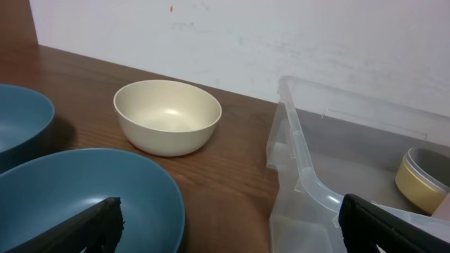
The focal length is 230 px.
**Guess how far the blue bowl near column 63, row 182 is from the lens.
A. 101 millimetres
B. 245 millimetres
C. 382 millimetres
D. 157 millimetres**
B

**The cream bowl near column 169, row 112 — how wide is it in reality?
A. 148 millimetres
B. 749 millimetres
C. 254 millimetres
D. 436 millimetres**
A

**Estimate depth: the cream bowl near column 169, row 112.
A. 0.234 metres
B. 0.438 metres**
B

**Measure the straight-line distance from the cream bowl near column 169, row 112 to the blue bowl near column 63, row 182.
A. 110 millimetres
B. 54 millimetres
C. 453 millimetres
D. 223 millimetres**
D

